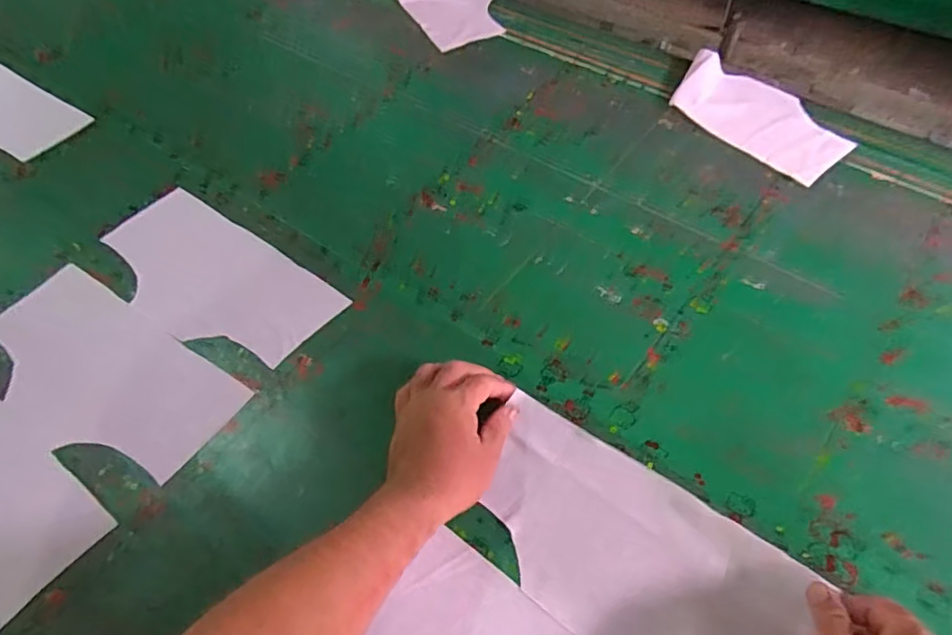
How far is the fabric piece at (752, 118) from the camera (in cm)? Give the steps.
Endpoints: (683, 76), (838, 162)
True span ≈ 23.8 cm
Apparent span = √((838 - 683)² + (162 - 76)²) = 177 px
Focal length ≈ 580 px
Depth = focal length × true span / apparent span = 580 × 23.8 / 177 = 78.0 cm
